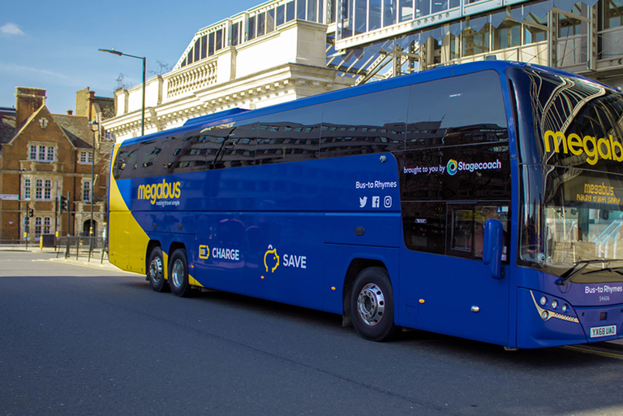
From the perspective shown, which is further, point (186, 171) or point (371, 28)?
point (371, 28)

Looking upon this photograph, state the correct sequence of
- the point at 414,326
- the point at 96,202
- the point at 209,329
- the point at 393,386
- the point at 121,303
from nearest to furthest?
the point at 393,386
the point at 414,326
the point at 209,329
the point at 121,303
the point at 96,202

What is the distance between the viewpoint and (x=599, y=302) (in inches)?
287

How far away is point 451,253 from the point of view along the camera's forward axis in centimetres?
772

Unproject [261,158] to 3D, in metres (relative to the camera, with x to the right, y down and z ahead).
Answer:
(-0.95, -0.94, 11.55)

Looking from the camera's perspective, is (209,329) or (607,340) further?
(209,329)

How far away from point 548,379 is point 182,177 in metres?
9.67

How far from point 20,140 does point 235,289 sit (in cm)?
6459

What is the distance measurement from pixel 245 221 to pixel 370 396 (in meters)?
6.53

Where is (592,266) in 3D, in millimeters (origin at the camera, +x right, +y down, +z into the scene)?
(3355, 692, 7227)

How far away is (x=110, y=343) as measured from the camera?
8.42 m

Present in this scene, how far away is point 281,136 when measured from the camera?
1110 centimetres

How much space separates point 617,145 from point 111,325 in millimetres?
8006

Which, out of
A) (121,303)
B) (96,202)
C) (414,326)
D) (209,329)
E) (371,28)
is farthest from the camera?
(96,202)

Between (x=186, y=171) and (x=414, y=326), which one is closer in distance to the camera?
(x=414, y=326)

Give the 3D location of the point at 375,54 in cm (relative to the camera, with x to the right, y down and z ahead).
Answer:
(212, -504, 1986)

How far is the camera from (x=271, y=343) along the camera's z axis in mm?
8695

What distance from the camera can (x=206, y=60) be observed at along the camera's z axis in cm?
2553

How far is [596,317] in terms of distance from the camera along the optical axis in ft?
23.9

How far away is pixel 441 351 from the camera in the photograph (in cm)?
841

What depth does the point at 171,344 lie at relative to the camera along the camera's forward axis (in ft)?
27.6

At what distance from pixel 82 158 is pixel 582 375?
7199 cm

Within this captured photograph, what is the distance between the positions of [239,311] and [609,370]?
6976 millimetres
